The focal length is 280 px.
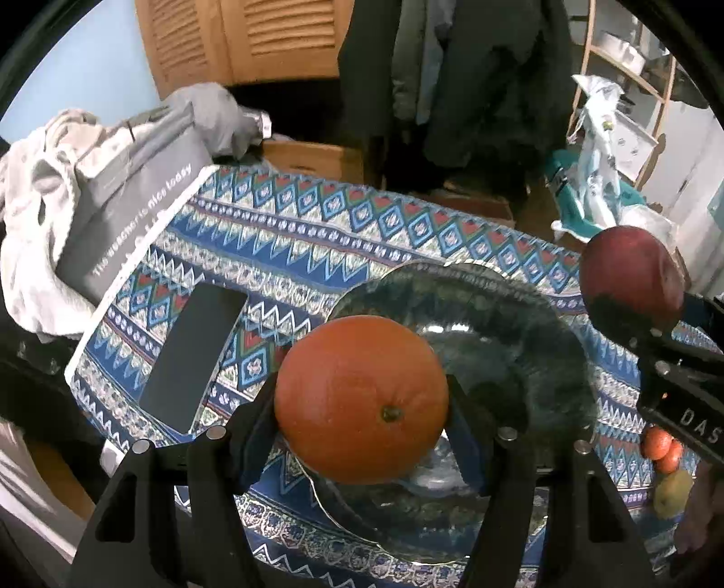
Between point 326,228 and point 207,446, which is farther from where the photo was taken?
point 326,228

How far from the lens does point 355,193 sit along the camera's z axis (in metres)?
0.33

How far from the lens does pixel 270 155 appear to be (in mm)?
735

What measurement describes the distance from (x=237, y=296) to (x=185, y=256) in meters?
0.10

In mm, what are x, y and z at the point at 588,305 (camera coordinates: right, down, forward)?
(123, 0, 112)

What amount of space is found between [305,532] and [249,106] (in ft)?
3.32

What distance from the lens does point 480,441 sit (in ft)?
0.22

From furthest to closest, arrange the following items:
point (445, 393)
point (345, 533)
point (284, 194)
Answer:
1. point (284, 194)
2. point (345, 533)
3. point (445, 393)

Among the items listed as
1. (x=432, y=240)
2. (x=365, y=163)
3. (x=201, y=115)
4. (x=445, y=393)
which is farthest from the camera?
(x=365, y=163)

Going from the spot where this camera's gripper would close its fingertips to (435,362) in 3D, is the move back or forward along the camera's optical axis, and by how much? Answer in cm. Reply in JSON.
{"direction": "back", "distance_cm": 3.7}

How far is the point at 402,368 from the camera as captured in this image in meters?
0.08

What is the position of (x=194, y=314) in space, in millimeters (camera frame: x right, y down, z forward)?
(-177, 10, 259)

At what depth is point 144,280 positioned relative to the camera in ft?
0.90

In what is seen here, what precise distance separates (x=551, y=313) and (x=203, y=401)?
0.32 metres

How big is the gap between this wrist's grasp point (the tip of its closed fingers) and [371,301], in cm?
13.3

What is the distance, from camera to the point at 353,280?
0.29 m

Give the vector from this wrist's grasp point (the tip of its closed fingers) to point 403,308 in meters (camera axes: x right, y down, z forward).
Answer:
(0.041, -0.031, 0.128)

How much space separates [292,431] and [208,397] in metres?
0.19

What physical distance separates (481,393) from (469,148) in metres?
0.44

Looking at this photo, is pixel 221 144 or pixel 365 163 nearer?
pixel 221 144

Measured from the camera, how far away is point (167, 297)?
27.2 cm

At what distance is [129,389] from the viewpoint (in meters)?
0.21

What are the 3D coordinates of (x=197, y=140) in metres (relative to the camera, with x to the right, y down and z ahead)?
(-0.270, -0.274, 0.345)

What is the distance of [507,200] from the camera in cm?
65.7

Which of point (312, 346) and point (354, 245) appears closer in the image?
point (312, 346)

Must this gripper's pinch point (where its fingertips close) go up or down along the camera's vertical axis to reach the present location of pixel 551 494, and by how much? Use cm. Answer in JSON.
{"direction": "down", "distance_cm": 2.0}

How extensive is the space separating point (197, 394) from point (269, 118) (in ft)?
2.72
